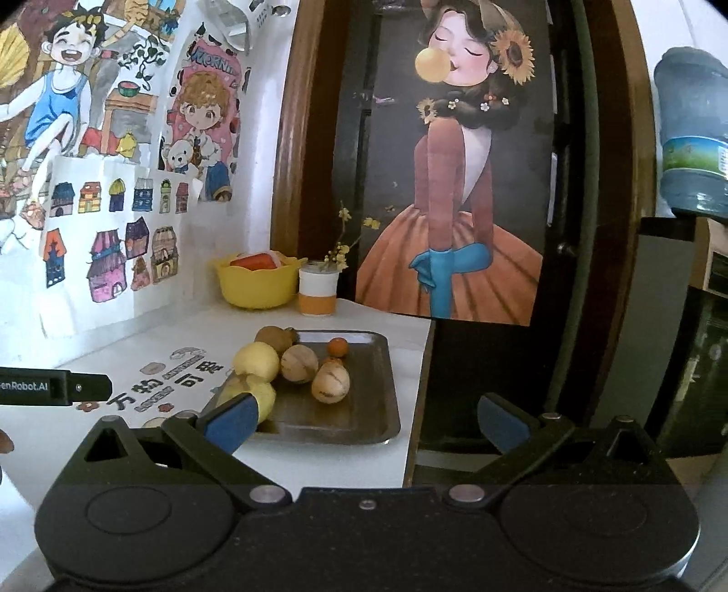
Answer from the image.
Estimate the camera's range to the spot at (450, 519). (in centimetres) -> 4.9cm.
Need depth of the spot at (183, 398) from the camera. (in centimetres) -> 35.8cm.
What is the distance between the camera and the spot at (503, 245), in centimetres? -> 100.9cm.
